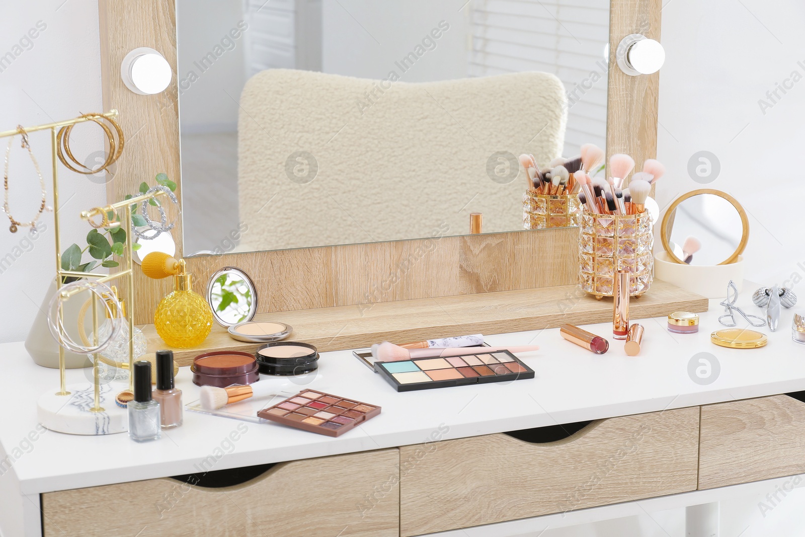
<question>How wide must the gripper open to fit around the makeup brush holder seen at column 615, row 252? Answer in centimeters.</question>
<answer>9.3 cm</answer>
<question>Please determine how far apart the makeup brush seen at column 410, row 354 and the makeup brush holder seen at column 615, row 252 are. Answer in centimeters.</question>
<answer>30.5 cm</answer>
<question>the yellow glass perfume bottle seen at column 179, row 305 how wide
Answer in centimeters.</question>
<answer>5.3 cm</answer>
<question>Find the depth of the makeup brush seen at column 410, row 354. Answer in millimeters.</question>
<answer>1319 mm</answer>
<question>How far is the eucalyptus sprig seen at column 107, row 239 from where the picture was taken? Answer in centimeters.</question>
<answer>133.7 cm</answer>
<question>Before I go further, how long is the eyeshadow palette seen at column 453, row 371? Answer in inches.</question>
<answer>6.3 in</answer>
